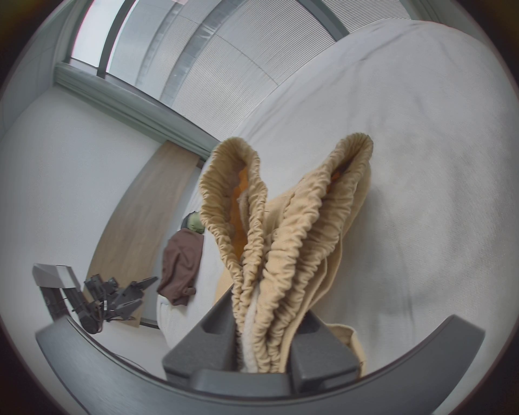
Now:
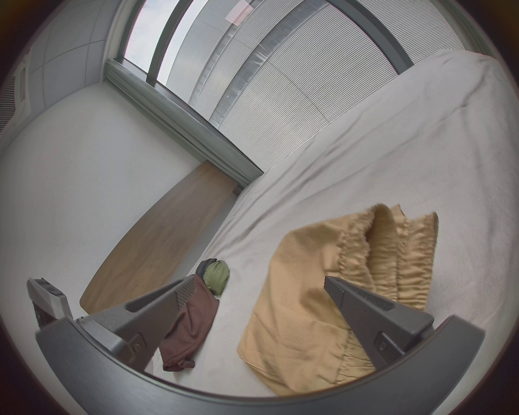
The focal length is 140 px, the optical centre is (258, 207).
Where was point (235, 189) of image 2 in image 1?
[198, 163]
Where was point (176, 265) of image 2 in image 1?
[160, 238]
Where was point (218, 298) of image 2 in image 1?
[203, 234]
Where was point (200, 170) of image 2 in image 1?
[162, 150]
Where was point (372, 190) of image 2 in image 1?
[289, 124]
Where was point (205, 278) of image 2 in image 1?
[190, 225]
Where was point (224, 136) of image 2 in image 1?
[180, 113]
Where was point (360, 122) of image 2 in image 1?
[293, 85]
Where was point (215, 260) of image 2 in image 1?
[194, 212]
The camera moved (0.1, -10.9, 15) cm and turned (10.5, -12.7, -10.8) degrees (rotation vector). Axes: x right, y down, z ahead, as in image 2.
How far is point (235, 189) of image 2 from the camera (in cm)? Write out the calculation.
Same point in image 1: (198, 163)
Lens distortion: too large to triangulate
Depth ≈ 134.6 cm
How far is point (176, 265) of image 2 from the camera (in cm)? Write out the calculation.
Same point in image 1: (160, 238)
Lens distortion: too large to triangulate
Depth ≈ 77.1 cm
